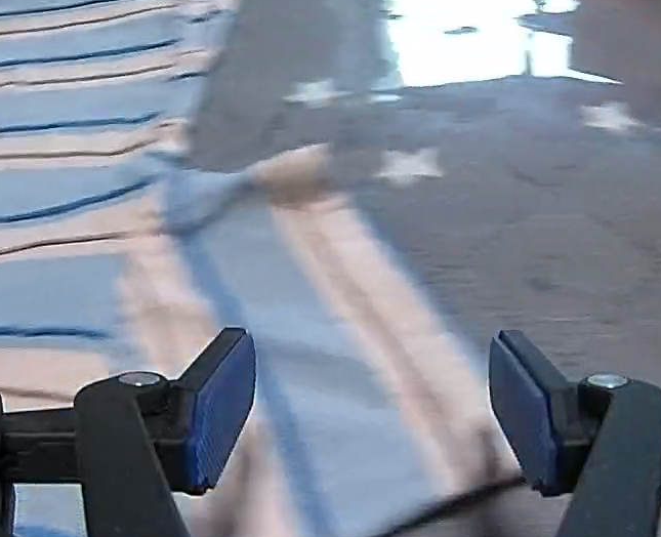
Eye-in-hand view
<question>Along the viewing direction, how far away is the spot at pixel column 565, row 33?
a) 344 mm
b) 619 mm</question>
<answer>a) 344 mm</answer>
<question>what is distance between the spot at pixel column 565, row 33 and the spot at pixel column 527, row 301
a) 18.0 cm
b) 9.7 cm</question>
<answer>a) 18.0 cm</answer>
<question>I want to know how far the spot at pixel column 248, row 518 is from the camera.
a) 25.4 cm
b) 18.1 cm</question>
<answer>b) 18.1 cm</answer>
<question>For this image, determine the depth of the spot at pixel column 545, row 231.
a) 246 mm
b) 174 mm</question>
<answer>a) 246 mm</answer>
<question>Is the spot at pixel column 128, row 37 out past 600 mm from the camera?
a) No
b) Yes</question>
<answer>a) No</answer>
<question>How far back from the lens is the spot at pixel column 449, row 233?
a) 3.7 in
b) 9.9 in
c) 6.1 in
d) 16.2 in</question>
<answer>b) 9.9 in</answer>
